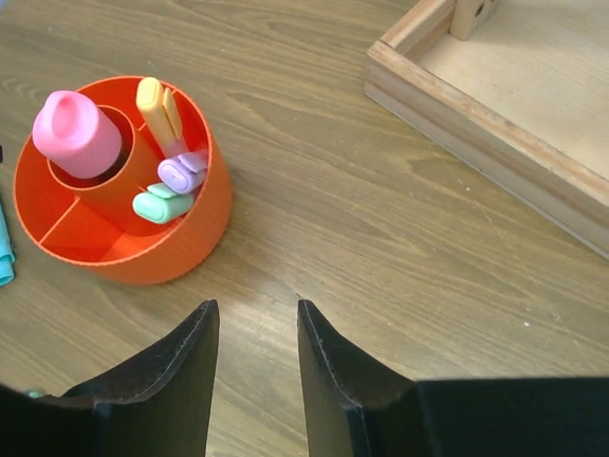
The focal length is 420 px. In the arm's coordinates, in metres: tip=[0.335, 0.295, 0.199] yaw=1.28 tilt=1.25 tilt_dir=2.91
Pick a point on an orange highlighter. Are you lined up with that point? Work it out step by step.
Orange highlighter: pixel (157, 105)
Spot straight below the gripper: (308, 368)
Offset right in the picture: about -0.070 m
Offset up in the picture: about 0.136 m
Picture right, in the arm's axes = (cos(yaw), sin(yaw)) = (cos(1.28), sin(1.28)) = (0.287, 0.958)
Picture up, in the arm's axes = (-sin(yaw), cos(yaw)) = (-0.958, 0.287)
Move = offset right * picture right + offset up * picture up = -0.070 * (0.287, 0.958) + 0.136 * (-0.958, 0.287) = (-0.150, -0.028) m
New position = tip + move = (0.335, 0.295) + (-0.150, -0.028) = (0.185, 0.267) m
Distance to move = sqrt((-0.150)^2 + (-0.028)^2) = 0.153 m
Lined up (within 0.02 m)? 0.153 >= 0.02, so no
